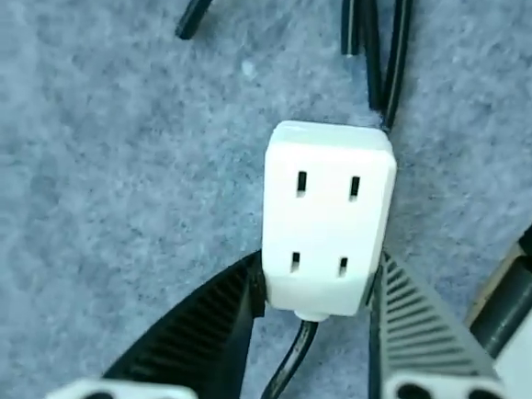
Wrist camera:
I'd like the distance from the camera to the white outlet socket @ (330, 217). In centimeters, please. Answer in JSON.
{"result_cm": 10.2}
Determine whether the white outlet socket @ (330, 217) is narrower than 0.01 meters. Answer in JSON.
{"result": false}
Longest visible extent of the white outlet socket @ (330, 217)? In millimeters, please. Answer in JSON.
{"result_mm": 57}
